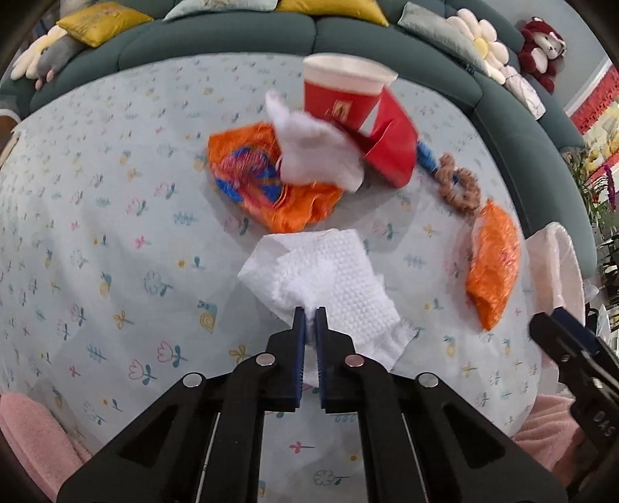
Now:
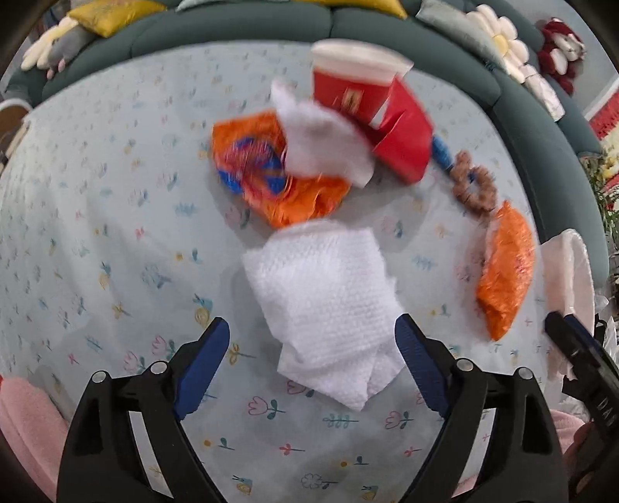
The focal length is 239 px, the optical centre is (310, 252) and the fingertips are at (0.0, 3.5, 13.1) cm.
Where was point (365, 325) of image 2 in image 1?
[361, 320]
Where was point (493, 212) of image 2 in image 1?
[477, 210]
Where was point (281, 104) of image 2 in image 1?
[275, 116]
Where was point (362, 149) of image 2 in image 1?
[353, 156]
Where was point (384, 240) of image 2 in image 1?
[376, 241]
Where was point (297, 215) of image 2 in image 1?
[294, 221]
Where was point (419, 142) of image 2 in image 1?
[406, 148]
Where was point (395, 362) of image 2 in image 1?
[390, 355]
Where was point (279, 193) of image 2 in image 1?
[275, 200]
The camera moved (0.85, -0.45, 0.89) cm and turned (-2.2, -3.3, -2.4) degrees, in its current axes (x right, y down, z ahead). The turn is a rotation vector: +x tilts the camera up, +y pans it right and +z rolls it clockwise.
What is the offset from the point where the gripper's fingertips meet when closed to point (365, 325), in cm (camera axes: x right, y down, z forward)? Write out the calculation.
Match in image 1: (361, 320)
Lens distortion: small
Without the rotation = (361, 320) rotated by (2.2, 3.3, 2.4) degrees = (372, 313)
Parallax in y = 313 - 325 = -12 px
Pixels from centre = 313 - 252 = 61 px
Depth = (focal length * move down - pixels from centre * move ahead) / parallax = (239 * (-0.45) - 61 * 0.89) / (-12) = (-107.55 - 54.29) / (-12) = -161.84 / (-12) = 13.5 cm
Right of the camera ~ 3.3 cm
Down from the camera ~ 4.4 cm
From the fingertips = (right, down, depth) - fingertips = (3.3, 4.4, 13.5) - (0.0, 3.5, 13.1) = (3.3, 0.9, 0.4) cm
If I closed now, would that point be between the fingertips? maybe
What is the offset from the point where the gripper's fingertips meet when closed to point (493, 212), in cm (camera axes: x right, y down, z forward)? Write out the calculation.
Match in image 1: (477, 210)
Lens distortion: too large to triangulate
Depth by eye ~ 21.1 cm
Right of the camera ~ 20.8 cm
Down from the camera ~ -4.5 cm
From the fingertips = (right, down, depth) - fingertips = (20.8, -4.5, 21.1) - (0.0, 3.5, 13.1) = (20.8, -8.0, 8.0) cm
If I closed now, would that point be between the fingertips? no
